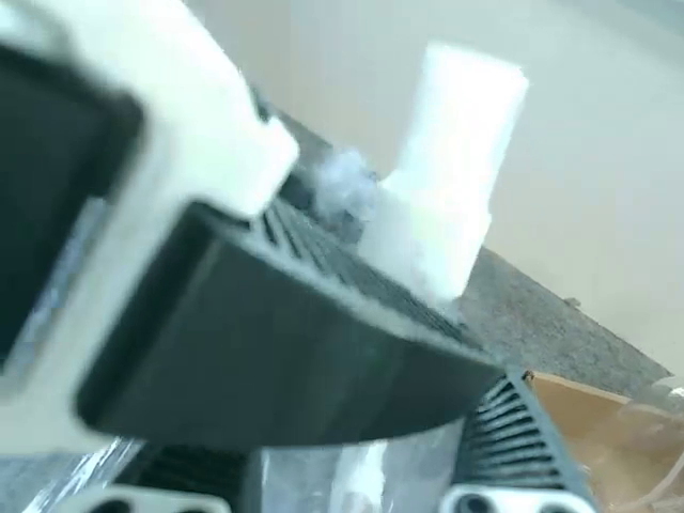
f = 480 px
Q1. Quick one: depth of the spot at column 573, row 445?
a) 29.9 centimeters b) 46.5 centimeters
A1. a) 29.9 centimeters

Q2. Any idea how far the spot at column 605, row 159 is from the spot at column 414, row 80?
a) 18.1 centimeters b) 67.0 centimeters c) 9.4 centimeters d) 34.8 centimeters
A2. a) 18.1 centimeters

Q3. what depth is the spot at column 605, row 159 at
a) 20.0 centimeters b) 39.5 centimeters c) 77.8 centimeters
A3. b) 39.5 centimeters

Q4. i need the depth for the spot at column 502, row 212
a) 45.0 centimeters b) 63.0 centimeters c) 88.3 centimeters
A4. a) 45.0 centimeters

Q5. I want to know how far the spot at column 460, row 257 is from the camera.
a) 14.2 centimeters b) 21.3 centimeters c) 9.5 centimeters
A5. c) 9.5 centimeters

Q6. Between the spot at column 80, row 109 and the spot at column 414, row 80, what's closest to the camera?
a) the spot at column 414, row 80 b) the spot at column 80, row 109
A6. b) the spot at column 80, row 109

Q7. Tell me how far it is between the spot at column 502, row 212 and the spot at column 573, row 445.
a) 21.9 centimeters b) 35.4 centimeters
A7. a) 21.9 centimeters

